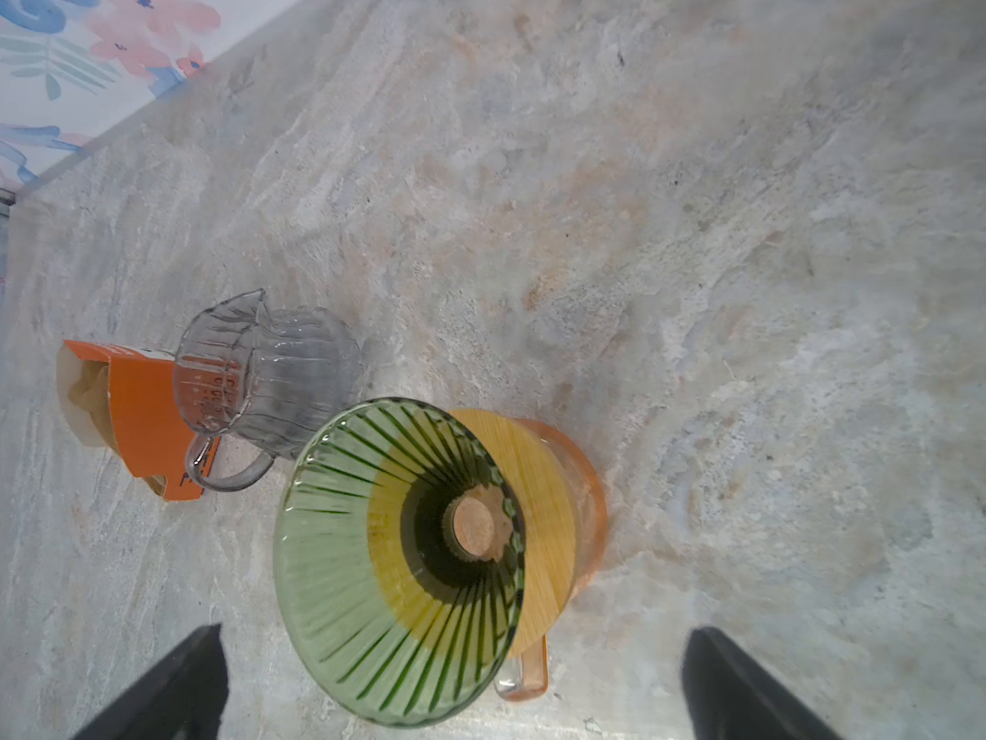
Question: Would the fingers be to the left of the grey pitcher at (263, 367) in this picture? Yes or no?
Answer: no

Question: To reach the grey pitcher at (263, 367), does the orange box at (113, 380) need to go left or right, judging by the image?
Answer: right

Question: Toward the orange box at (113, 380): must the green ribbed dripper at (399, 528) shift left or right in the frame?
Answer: left

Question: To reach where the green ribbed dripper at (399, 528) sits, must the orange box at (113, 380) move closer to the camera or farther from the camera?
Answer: closer

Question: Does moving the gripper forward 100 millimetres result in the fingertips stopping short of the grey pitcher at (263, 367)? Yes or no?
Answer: yes

